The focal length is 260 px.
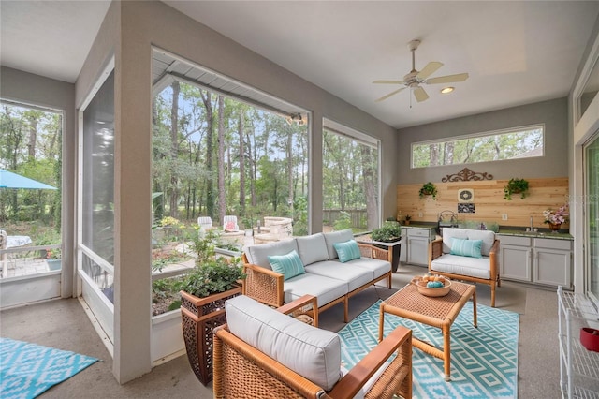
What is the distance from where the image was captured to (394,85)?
161 inches

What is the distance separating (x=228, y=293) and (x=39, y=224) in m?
3.27

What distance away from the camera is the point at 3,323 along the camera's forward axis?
2.99 metres

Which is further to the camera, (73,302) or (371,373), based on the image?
(73,302)

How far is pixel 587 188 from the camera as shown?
3.20 metres

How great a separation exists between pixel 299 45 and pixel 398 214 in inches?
179

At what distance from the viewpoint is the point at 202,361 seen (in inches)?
79.4

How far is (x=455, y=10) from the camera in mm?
2428

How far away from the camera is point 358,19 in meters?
2.55

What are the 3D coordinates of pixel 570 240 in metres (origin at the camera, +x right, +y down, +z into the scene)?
(3.97, 0.60, 3.87)

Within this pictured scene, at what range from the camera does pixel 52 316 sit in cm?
320

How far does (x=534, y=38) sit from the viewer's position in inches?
110

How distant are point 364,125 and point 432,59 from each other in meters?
2.01

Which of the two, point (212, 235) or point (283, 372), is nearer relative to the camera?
point (283, 372)

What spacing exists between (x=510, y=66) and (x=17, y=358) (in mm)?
6177

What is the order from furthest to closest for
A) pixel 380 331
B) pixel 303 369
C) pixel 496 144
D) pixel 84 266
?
pixel 496 144
pixel 84 266
pixel 380 331
pixel 303 369

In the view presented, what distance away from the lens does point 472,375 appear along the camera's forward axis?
2.09 m

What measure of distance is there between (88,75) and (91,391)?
10.5ft

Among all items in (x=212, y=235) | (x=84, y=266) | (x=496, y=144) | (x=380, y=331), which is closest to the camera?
(x=380, y=331)

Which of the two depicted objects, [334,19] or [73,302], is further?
[73,302]

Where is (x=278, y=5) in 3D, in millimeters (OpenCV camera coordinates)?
(-189, -1741, 2365)

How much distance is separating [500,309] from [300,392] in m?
3.44

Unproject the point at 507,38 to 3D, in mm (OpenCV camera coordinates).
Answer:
(2219, -1711, 2812)
